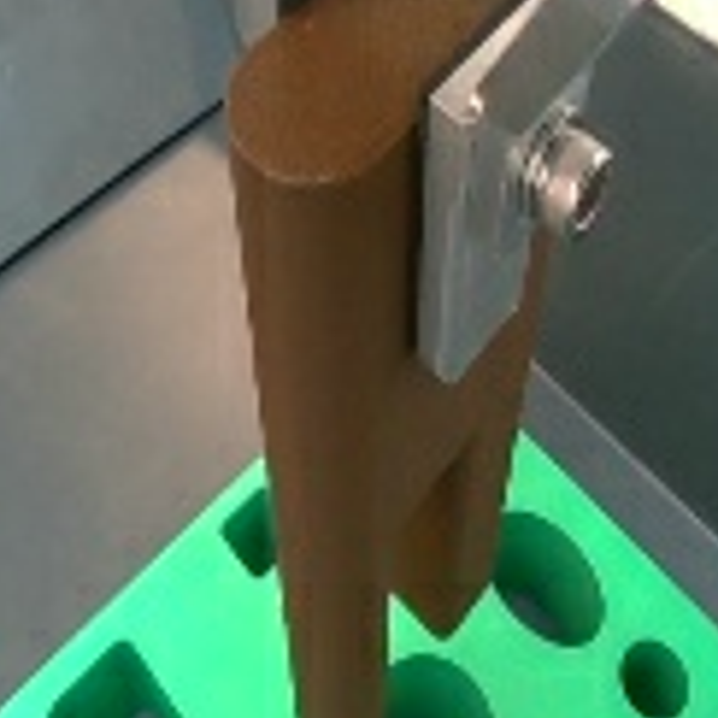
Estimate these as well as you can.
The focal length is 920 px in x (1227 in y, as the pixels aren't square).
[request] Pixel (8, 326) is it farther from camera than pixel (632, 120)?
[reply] yes
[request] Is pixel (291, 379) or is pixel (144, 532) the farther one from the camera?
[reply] pixel (144, 532)
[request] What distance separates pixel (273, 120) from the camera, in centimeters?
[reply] 11.5
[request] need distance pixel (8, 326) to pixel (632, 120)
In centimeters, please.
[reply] 32.9
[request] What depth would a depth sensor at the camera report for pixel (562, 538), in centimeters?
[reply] 38.5
